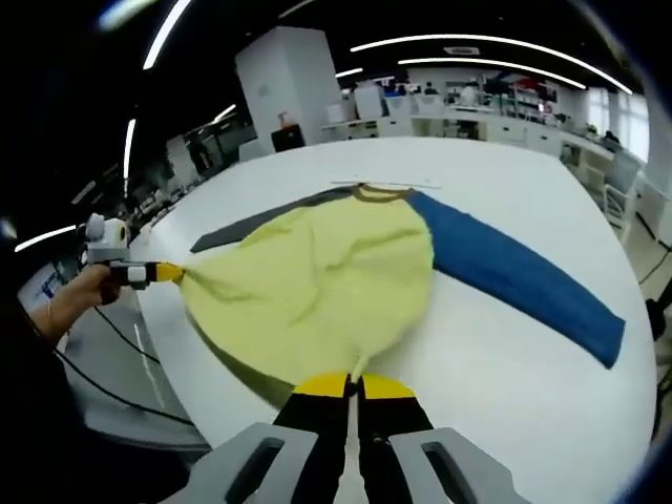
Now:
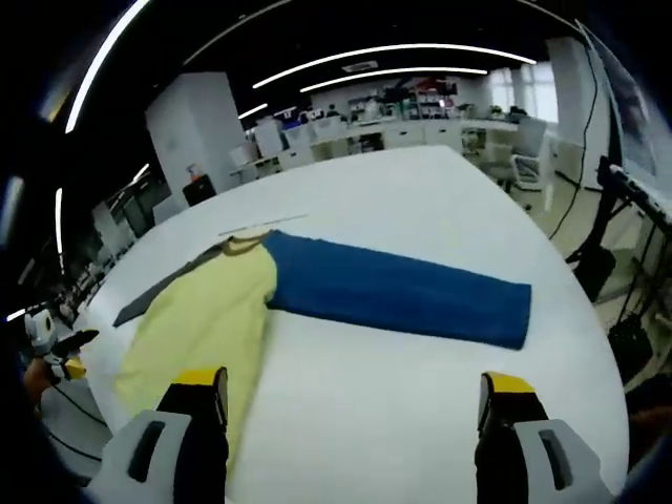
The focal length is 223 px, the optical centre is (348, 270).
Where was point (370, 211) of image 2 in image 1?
[504, 204]
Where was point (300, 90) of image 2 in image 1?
[398, 62]
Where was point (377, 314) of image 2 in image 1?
[528, 307]
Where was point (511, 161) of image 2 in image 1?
[603, 189]
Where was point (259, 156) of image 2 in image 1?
[357, 117]
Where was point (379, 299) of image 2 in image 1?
[528, 294]
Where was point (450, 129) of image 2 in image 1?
[552, 139]
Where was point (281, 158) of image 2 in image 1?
[380, 123]
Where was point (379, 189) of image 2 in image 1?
[507, 184]
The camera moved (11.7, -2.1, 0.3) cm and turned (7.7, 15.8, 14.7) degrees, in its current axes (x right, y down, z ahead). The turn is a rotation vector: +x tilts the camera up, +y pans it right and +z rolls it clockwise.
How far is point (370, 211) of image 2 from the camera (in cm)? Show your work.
Match in image 1: (504, 204)
Lens distortion: too large to triangulate
Depth by eye ≈ 41.3 cm
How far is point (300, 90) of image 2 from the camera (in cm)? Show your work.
Match in image 1: (398, 62)
Lens distortion: too large to triangulate
Depth by eye ≈ 480.2 cm
